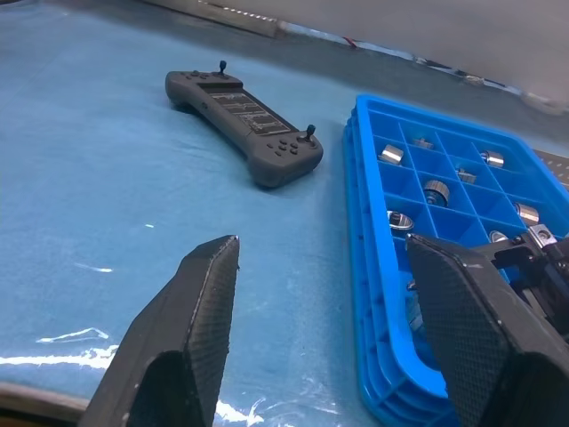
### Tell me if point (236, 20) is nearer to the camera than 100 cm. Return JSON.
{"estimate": true}

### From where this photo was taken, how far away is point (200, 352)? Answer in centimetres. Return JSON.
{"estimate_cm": 6.7}

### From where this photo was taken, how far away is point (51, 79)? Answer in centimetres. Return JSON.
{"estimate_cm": 41.1}

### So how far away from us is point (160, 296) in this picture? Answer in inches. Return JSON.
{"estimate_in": 2.8}

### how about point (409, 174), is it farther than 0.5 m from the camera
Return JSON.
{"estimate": false}

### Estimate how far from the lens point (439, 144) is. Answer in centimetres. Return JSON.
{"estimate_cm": 43.4}

